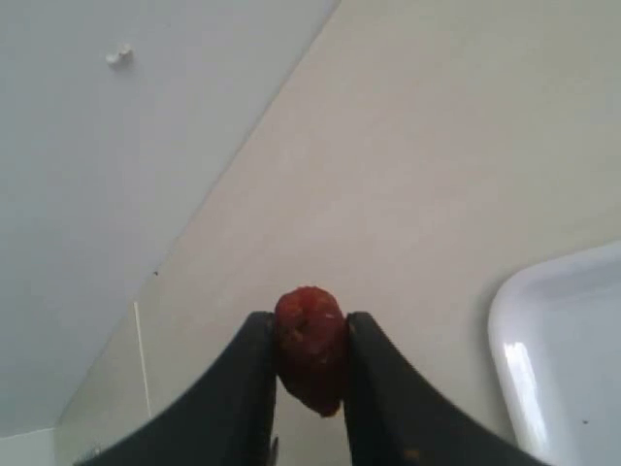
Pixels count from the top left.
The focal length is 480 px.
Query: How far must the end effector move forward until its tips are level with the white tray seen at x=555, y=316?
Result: 6.6 centimeters
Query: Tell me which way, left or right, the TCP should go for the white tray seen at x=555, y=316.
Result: right
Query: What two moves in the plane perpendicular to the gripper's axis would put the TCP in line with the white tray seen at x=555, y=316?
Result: 10.1 centimeters to the right, 3.5 centimeters down
